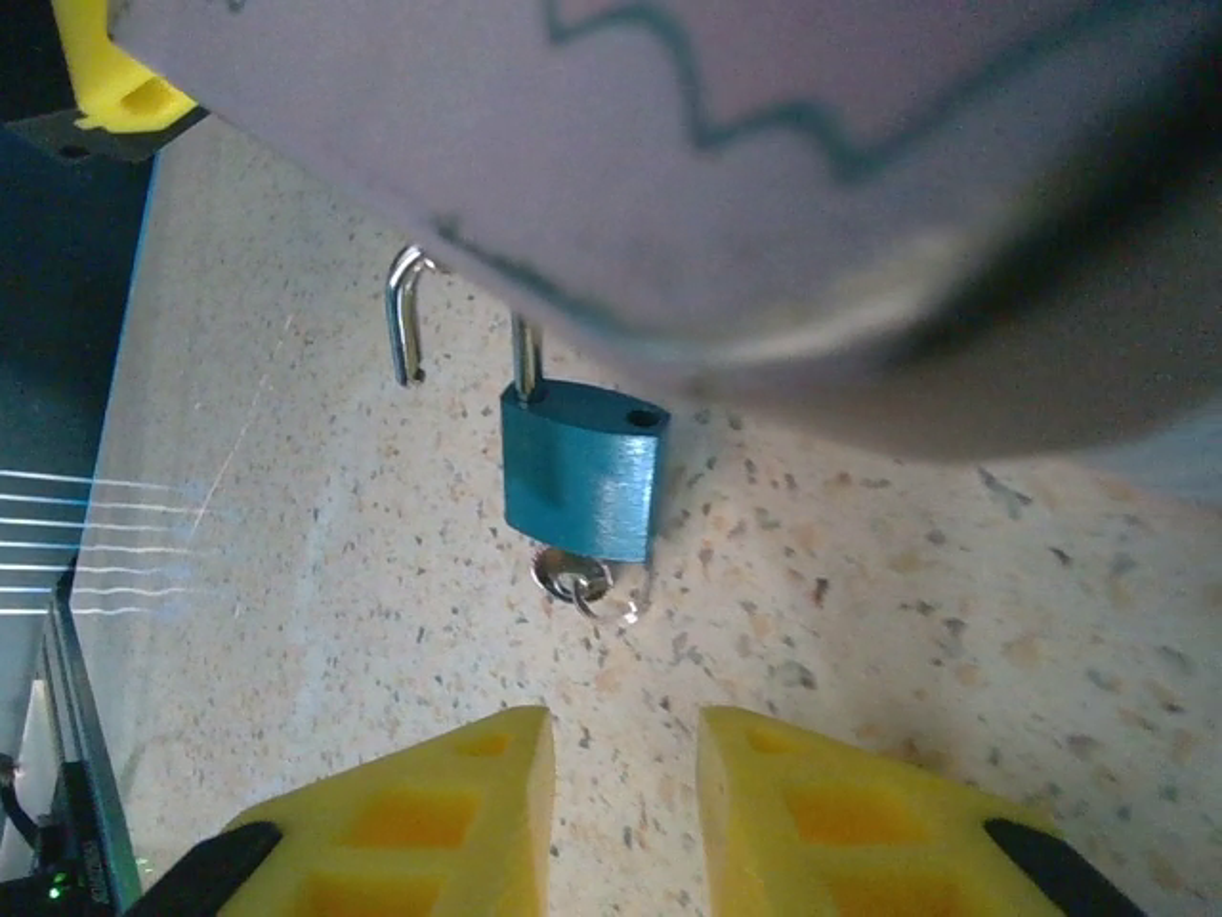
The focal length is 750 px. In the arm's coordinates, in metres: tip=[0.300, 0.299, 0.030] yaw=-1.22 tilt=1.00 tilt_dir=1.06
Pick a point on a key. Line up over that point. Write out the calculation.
Key: pixel (575, 575)
Spot straight below the gripper: (727, 729)
Error right in the picture ≈ -0.029 m
Error up in the picture ≈ 0.025 m
Picture right, in the arm's axes = (cos(yaw), sin(yaw)) = (cos(-1.22), sin(-1.22)) = (0.344, -0.939)
Picture up, in the arm's axes = (-sin(yaw), cos(yaw)) = (0.939, 0.344)
Move = error right * picture right + error up * picture up = -0.029 * (0.344, -0.939) + 0.025 * (0.939, 0.344) = (0.013, 0.036) m
Target = tip + move = (0.300, 0.299) + (0.013, 0.036) = (0.313, 0.335) m
Distance to move = sqrt(0.013^2 + 0.036^2) = 0.038 m
Lined up to begin with (within 0.02 m)? 0.038 >= 0.02, so no
